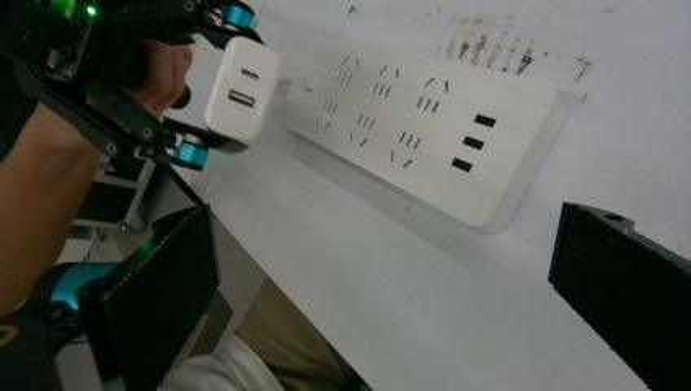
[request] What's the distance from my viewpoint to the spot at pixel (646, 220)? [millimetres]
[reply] It's about 170 mm away.
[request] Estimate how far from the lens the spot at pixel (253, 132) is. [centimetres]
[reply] 17.6 cm.
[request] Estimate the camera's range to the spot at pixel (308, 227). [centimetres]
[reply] That's 31.2 cm.
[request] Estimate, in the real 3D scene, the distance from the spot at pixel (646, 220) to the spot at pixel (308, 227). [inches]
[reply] ~9.0 in
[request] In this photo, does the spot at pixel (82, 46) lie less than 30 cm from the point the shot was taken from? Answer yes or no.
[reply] Yes.
